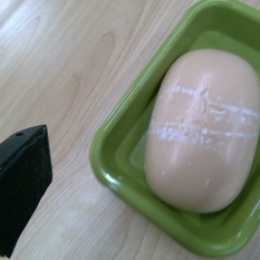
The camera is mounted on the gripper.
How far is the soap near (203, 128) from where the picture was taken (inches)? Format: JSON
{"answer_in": 4.8}
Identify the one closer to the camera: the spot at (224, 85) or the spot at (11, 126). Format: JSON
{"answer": "spot at (224, 85)"}
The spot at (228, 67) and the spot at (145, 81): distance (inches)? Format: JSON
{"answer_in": 1.8}
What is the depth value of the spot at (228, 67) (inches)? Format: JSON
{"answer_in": 5.0}
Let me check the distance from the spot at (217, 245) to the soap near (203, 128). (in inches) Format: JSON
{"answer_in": 2.2}
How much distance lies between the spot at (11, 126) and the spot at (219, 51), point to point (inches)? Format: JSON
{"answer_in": 6.0}
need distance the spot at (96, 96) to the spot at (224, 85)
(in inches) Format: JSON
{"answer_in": 3.6}
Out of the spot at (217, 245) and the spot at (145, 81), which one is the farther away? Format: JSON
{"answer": "spot at (145, 81)"}
